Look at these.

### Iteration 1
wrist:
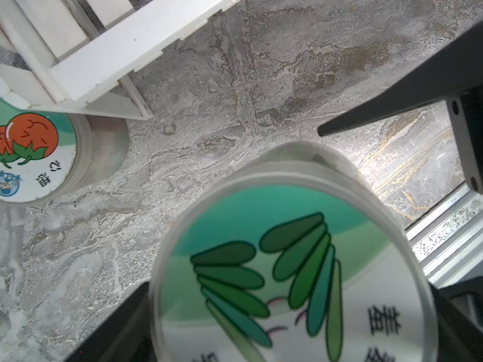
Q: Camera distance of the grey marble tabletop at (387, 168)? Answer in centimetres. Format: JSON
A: {"value_cm": 30.1}
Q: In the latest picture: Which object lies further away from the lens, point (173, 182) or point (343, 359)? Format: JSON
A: {"value": "point (173, 182)"}

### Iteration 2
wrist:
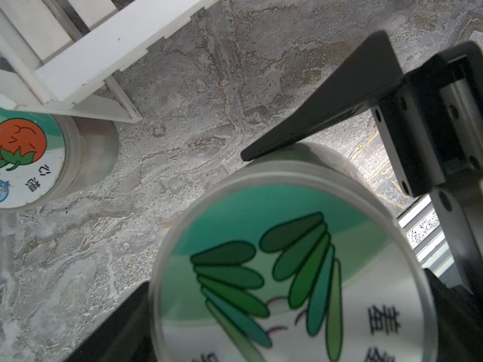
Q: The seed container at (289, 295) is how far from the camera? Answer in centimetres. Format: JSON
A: {"value_cm": 9.2}
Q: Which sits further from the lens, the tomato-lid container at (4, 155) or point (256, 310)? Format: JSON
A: {"value": "tomato-lid container at (4, 155)"}
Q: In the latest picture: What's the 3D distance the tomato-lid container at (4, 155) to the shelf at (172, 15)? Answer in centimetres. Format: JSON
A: {"value_cm": 15.9}

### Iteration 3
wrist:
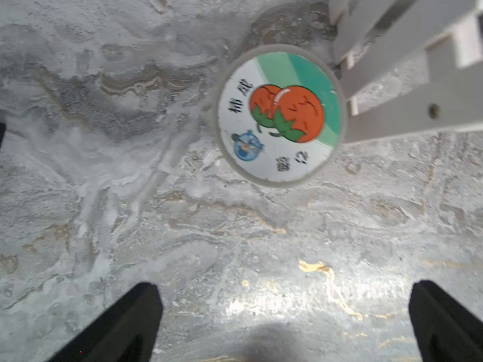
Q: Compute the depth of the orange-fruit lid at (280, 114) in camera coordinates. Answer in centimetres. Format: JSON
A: {"value_cm": 16.1}
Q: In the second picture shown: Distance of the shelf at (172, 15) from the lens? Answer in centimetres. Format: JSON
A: {"value_cm": 15.5}

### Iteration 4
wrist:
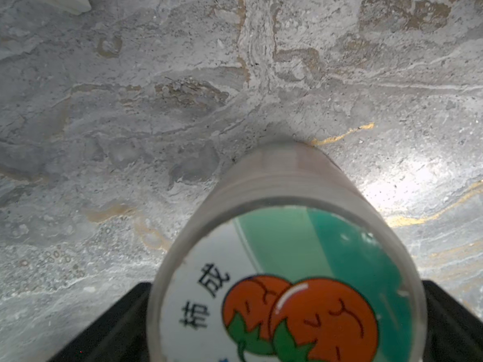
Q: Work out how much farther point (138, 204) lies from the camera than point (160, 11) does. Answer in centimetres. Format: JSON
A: {"value_cm": 3.1}
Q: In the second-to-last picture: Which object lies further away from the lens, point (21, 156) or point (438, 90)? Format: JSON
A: {"value": "point (21, 156)"}
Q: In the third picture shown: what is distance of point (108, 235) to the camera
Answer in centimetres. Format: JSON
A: {"value_cm": 26.3}

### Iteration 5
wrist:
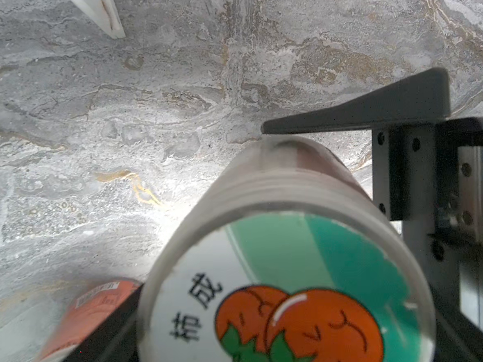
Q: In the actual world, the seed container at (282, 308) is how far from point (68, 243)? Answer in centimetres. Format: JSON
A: {"value_cm": 25.0}
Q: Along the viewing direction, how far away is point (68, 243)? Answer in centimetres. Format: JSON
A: {"value_cm": 26.4}
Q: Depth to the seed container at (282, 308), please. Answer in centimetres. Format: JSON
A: {"value_cm": 6.5}
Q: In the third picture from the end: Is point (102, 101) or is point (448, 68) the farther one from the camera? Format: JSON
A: {"value": "point (102, 101)"}
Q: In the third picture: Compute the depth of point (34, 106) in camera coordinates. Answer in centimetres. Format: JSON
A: {"value_cm": 26.0}
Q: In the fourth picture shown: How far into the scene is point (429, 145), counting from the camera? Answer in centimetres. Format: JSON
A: {"value_cm": 14.4}
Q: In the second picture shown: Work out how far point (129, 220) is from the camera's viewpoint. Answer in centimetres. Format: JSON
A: {"value_cm": 32.0}
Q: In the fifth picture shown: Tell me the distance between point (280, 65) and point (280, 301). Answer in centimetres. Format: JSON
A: {"value_cm": 23.2}
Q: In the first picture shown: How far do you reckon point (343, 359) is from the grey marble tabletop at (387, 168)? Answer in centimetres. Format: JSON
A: {"value_cm": 26.0}
